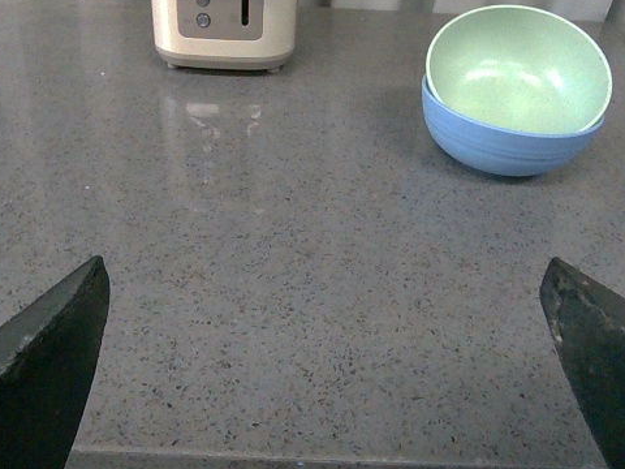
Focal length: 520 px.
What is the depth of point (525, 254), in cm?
32.8
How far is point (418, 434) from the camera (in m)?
0.224
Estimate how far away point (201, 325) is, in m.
0.271
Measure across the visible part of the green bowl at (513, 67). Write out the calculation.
Actual size ≈ 13.1 cm
Edge pixels: (427, 53), (611, 83)
Size in pixels = √((611 − 427)² + (83 − 53)²) = 186 px
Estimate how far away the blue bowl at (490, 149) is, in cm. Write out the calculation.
Actual size ≈ 11.0 cm
Edge pixels: (424, 117), (578, 152)
Size in pixels = √((578 − 424)² + (152 − 117)²) = 158 px
Depth = focal length × actual size ÷ size in pixels = 520 × 11.0 ÷ 158 = 36.2 cm
